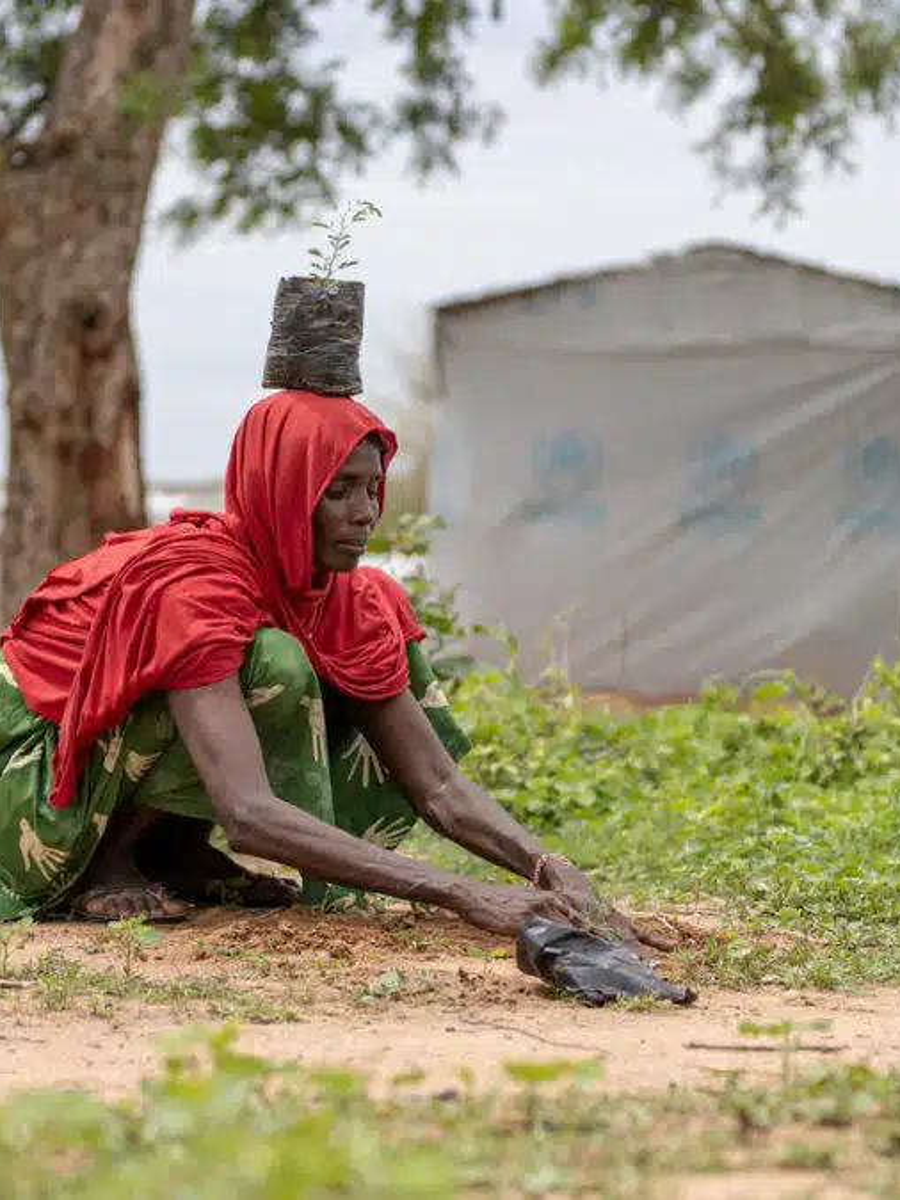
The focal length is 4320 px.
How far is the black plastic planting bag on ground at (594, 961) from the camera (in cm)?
772.3
